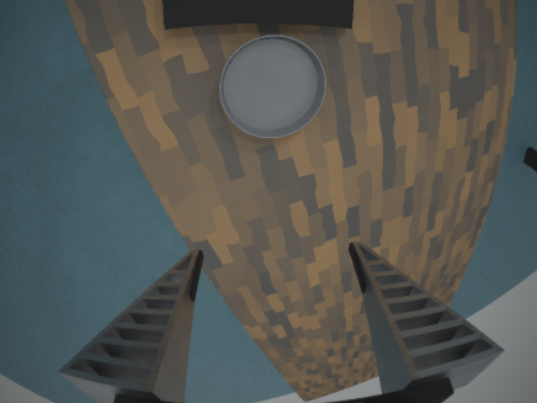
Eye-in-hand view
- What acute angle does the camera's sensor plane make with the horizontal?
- 37 deg
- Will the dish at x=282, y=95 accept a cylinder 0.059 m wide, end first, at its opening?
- yes
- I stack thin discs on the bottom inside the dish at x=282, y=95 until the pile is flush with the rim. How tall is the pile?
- 0.012 m
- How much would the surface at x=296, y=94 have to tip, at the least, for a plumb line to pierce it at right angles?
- 0 deg
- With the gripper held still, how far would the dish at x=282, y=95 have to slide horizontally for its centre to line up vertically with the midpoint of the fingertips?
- 0.047 m
